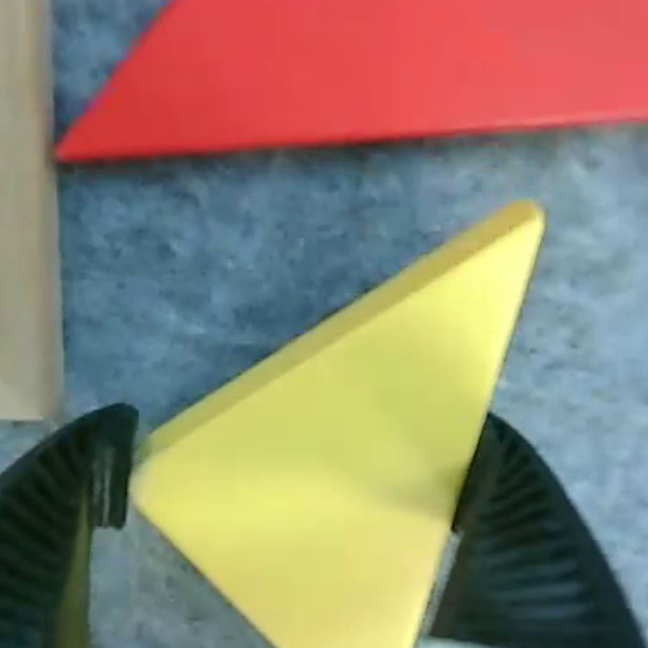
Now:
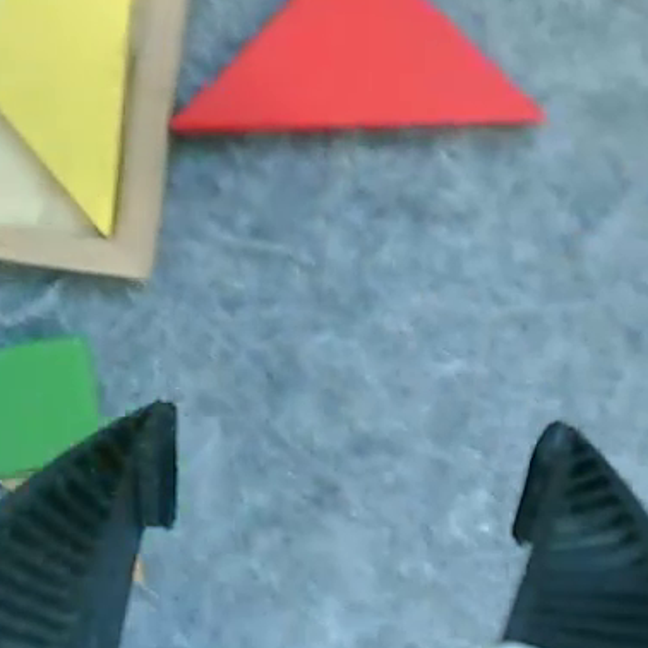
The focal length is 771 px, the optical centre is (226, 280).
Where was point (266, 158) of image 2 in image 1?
[249, 189]
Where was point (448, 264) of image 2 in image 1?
[568, 343]
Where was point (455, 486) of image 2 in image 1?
hidden
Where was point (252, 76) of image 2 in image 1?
[211, 58]
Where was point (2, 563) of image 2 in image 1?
on the gripper
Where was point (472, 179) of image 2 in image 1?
[622, 202]
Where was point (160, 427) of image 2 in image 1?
on the gripper
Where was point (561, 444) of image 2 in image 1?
on the gripper
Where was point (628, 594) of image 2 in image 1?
on the gripper
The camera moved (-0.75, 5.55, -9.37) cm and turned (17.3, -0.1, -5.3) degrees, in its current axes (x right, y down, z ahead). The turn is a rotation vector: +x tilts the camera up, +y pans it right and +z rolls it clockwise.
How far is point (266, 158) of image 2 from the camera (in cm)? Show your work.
Same point in image 1: (249, 189)
Lens distortion: small
With the camera's turn undone = (249, 189) rotated by (-17.3, 0.1, 5.3) degrees = (248, 426)
Parallax in y = 426 - 158 = 268 px
Pixels from centre = 426 - 280 = 146 px
Depth = (focal length × move down - pixels from centre × move ahead) / parallax = (771 × 5.55 - 146 × (-9.37)) / 268 = (4279.05 - (-1368.02)) / 268 = 5647.07 / 268 = 21.1 cm
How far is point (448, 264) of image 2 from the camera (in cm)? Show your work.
Same point in image 1: (568, 343)
Lens distortion: small
With the camera's turn undone = (568, 343) rotated by (-17.3, 0.1, 5.3) degrees = (578, 626)
Parallax in y = 626 - 264 = 362 px
Pixels from centre = 626 - 280 = 346 px
Depth = (focal length × move down - pixels from centre × move ahead) / parallax = (771 × 5.55 - 346 × (-9.37)) / 362 = (4279.05 - (-3242.02)) / 362 = 7521.07 / 362 = 20.8 cm
